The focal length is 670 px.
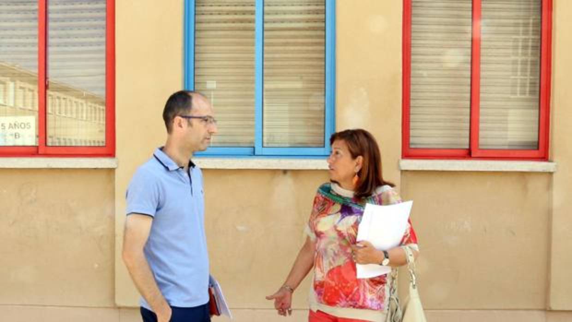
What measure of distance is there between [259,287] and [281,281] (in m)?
0.18

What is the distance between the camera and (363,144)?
11.1 ft

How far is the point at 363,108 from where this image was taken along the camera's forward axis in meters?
5.33

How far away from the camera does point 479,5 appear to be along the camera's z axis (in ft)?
18.4

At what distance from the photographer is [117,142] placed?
5398 mm

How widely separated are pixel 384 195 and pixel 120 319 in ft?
9.98

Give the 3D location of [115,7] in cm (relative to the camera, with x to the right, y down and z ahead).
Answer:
(-138, -124, 546)

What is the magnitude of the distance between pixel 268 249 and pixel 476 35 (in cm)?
247

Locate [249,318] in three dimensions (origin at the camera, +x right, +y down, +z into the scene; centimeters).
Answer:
(-29, 126, 541)

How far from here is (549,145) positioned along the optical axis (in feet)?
17.9

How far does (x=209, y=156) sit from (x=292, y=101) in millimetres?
826

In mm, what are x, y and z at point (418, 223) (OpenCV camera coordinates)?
(1063, 501, 5410)

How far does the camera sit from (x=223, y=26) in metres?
5.66

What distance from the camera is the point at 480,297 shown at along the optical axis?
5453 millimetres

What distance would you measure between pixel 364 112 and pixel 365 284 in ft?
7.53

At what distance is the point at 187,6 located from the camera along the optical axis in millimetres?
5539

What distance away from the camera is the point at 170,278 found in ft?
9.82

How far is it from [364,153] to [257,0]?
2632 millimetres
